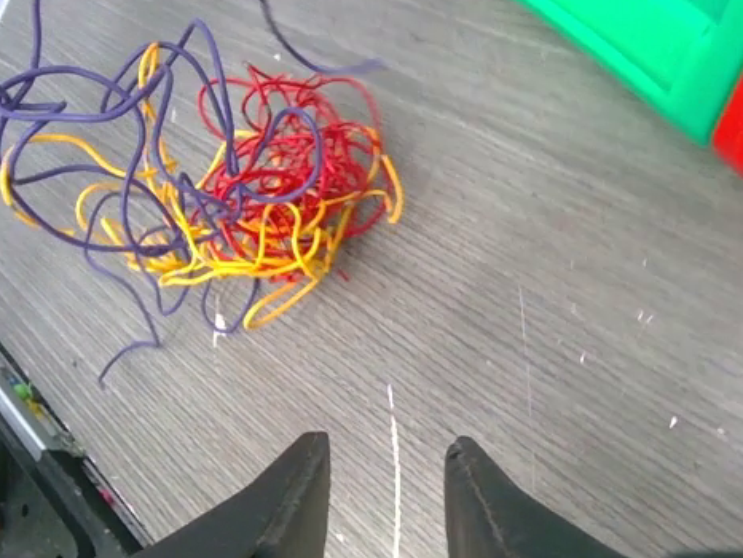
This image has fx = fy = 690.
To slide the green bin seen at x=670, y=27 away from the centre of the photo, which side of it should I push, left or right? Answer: Left
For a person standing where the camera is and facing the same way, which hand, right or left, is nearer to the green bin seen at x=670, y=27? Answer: Right
